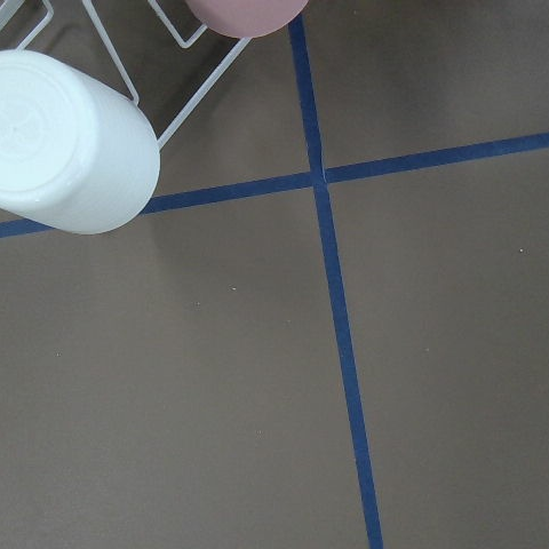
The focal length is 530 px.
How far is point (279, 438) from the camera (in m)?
0.360
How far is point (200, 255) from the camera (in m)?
0.351
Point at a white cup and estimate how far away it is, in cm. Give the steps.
Pixel: (42, 142)
Edges: (17, 213), (82, 73)
Apparent size = sqrt((82 - 17)**2 + (213 - 73)**2) = 154 px
Real size ~ 5.8 cm
Distance = focal length * real size / apparent size = 530 * 5.8 / 154 = 20.0 cm
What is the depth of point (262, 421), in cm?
35.9
